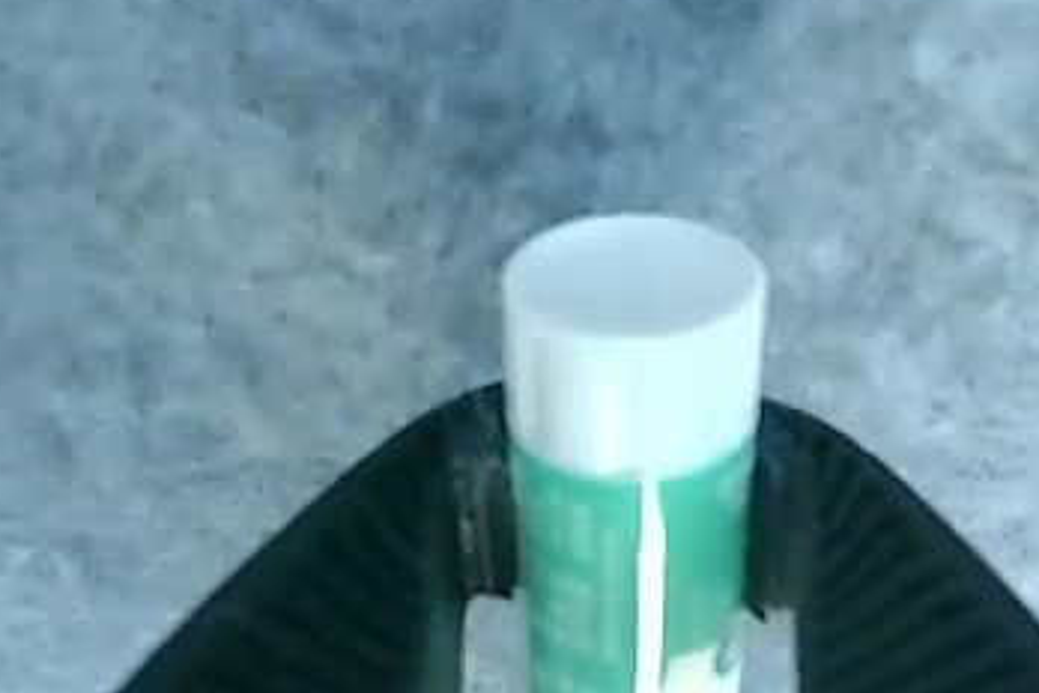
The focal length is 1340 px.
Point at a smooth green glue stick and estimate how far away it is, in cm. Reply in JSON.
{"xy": [631, 312], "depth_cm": 10.3}
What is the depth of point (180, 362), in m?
0.15
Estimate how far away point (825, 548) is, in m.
0.11
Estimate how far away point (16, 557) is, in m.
0.17
